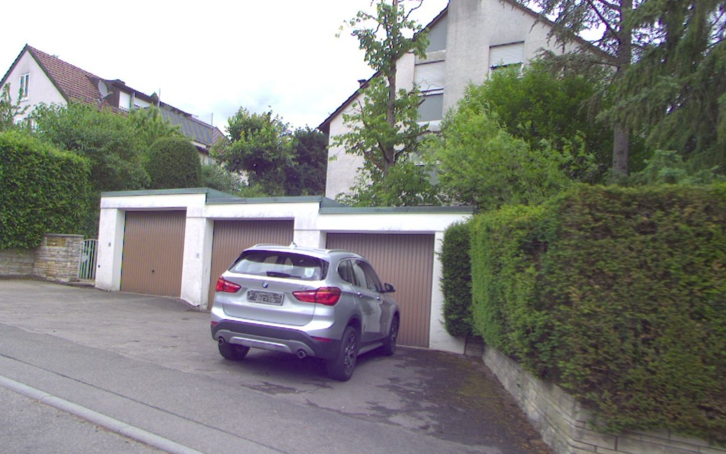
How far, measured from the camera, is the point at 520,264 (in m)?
5.62

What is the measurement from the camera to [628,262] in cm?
428

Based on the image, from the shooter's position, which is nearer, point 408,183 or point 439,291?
point 439,291

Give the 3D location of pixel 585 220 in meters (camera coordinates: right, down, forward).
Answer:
(1.72, -0.04, 4.48)

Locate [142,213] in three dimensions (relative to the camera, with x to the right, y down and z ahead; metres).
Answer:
(-5.89, -0.36, 14.01)

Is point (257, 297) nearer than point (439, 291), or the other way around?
point (257, 297)

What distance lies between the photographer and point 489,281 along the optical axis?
6814 mm

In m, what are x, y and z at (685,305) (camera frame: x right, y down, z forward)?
(2.26, 0.54, 4.10)

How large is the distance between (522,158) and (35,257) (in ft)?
44.7

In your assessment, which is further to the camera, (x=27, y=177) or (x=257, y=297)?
(x=27, y=177)

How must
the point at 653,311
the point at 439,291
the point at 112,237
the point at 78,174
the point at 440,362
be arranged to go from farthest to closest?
1. the point at 78,174
2. the point at 112,237
3. the point at 439,291
4. the point at 440,362
5. the point at 653,311

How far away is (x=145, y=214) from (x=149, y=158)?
25.5ft

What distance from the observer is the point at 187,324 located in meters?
10.0

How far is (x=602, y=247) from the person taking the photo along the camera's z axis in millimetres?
4389

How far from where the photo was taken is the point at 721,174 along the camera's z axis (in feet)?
19.4

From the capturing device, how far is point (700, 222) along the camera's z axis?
13.5ft

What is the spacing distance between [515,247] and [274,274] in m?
3.02

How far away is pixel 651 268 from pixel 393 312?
16.7ft

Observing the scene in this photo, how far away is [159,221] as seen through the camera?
45.2 ft

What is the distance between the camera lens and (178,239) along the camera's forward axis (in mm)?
13398

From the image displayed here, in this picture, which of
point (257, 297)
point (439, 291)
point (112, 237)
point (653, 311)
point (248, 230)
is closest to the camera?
point (653, 311)

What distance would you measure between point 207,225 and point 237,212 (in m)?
0.98

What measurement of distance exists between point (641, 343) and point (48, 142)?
17781 millimetres
